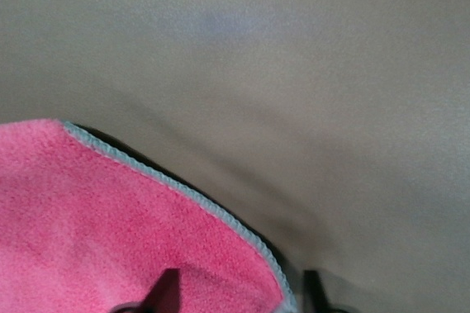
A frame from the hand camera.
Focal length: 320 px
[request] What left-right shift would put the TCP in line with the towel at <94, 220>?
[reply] I'd say 7.4cm left.
